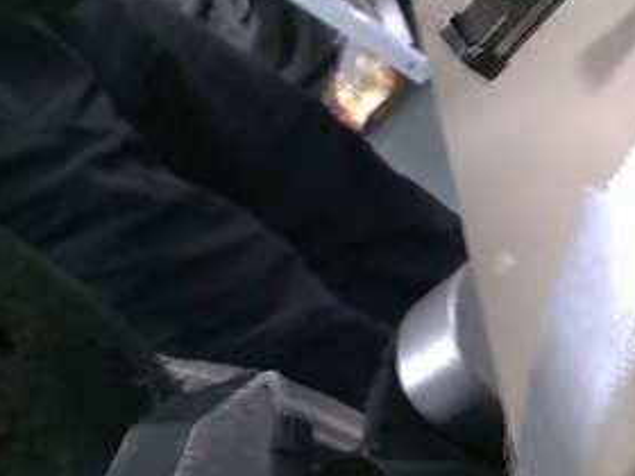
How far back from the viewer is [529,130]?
21.9 centimetres

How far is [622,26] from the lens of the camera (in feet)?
0.663

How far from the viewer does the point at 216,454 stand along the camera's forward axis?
0.275 ft

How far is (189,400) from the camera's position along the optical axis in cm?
9.2

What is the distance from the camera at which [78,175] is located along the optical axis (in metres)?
0.665

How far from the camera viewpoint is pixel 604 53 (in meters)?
0.204

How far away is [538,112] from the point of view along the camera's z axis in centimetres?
21.8
